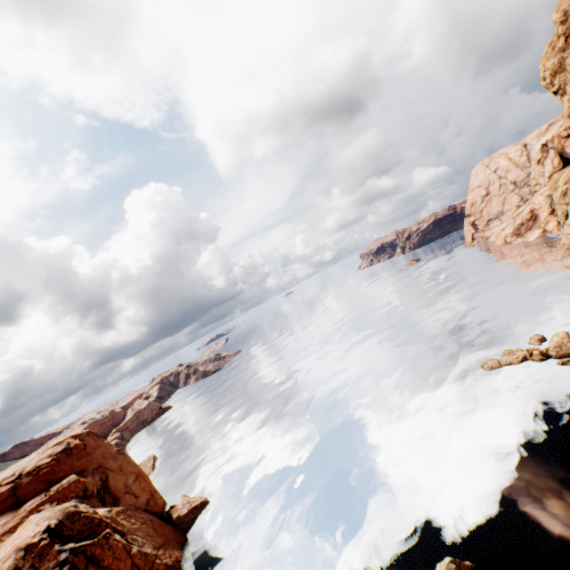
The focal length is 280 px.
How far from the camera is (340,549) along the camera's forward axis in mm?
27203

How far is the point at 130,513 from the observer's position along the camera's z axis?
3859 centimetres

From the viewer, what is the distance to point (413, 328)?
67062mm

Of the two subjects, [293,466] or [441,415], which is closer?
[441,415]

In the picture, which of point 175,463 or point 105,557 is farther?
point 175,463

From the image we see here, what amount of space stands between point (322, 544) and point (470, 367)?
1222 inches

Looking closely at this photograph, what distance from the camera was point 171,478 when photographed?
59.0 meters

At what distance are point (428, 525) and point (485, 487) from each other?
616 centimetres

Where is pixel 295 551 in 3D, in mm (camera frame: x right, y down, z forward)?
(1056, 27493, 29375)

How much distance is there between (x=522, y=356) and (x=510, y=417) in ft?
36.4

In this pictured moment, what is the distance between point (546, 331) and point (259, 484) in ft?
156

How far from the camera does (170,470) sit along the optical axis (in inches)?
2473

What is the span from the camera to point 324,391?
60.1 meters

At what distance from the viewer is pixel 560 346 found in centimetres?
3531

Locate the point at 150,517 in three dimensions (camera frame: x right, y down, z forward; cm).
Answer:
(-1899, 3299, 4038)

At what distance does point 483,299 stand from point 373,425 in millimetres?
40362

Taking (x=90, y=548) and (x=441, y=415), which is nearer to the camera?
(x=90, y=548)

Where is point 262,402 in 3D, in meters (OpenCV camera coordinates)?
(-5.78, 29.82, 72.56)

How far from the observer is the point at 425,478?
96.9 ft

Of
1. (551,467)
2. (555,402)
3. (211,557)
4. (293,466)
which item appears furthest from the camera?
(293,466)

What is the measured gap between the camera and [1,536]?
1280 inches

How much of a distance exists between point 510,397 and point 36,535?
2006 inches

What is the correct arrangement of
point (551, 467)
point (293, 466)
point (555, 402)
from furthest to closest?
point (293, 466) > point (555, 402) > point (551, 467)
